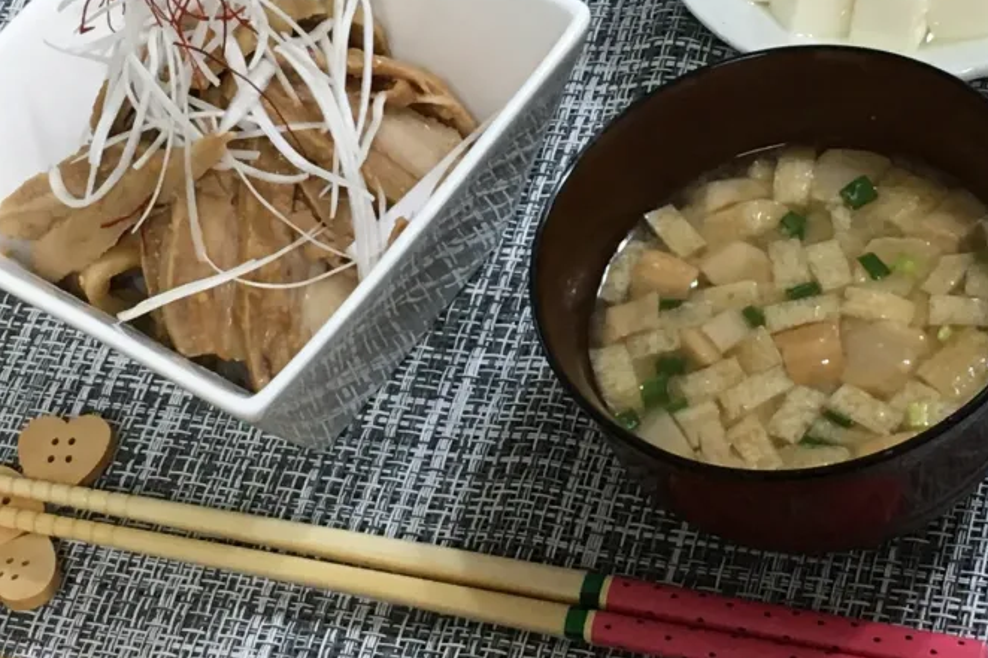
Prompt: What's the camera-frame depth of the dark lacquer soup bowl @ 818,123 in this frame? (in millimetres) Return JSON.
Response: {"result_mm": 461}

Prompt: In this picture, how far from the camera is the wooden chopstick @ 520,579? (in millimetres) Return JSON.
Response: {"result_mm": 442}

